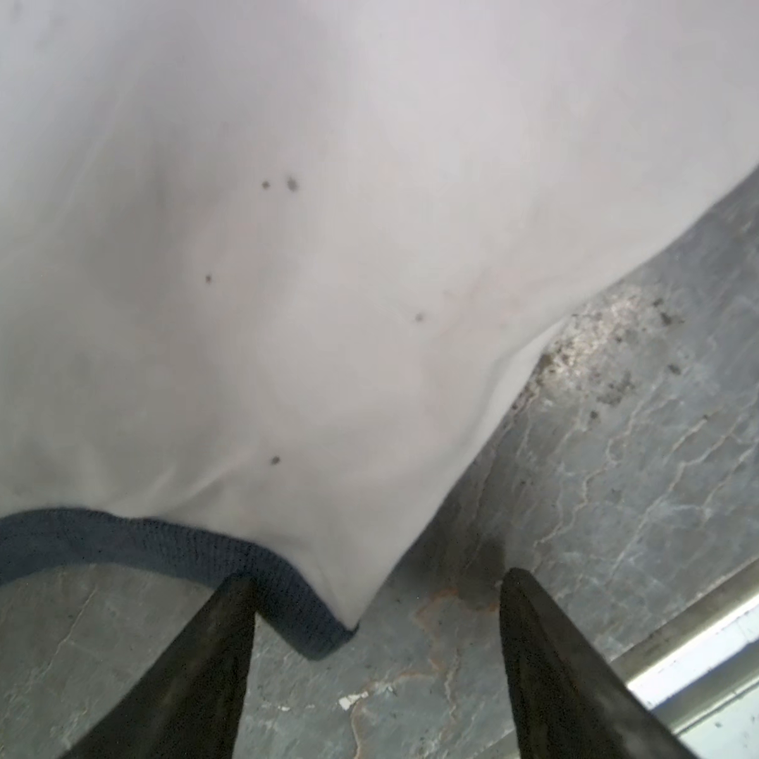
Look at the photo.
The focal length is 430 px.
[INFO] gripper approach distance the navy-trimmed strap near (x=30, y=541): 1 inch
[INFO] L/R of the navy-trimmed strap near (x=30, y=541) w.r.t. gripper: Left
